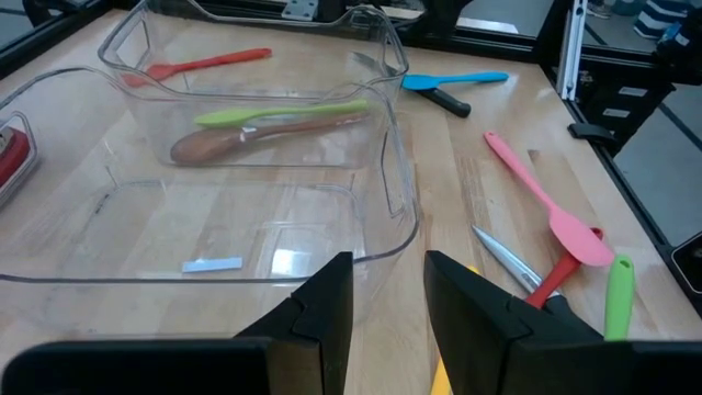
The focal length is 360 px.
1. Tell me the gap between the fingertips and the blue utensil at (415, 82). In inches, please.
Around 16.3 inches
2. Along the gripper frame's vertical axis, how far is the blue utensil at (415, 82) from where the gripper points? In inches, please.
Up by 1.7 inches
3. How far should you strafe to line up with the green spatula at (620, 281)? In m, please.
Right by 0.188 metres
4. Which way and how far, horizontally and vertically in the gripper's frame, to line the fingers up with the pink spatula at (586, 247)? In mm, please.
Right by 189 millimetres, down by 85 millimetres
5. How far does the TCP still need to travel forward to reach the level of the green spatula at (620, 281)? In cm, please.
Around 13.1 centimetres
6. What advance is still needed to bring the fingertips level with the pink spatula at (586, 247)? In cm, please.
Around 17.5 centimetres
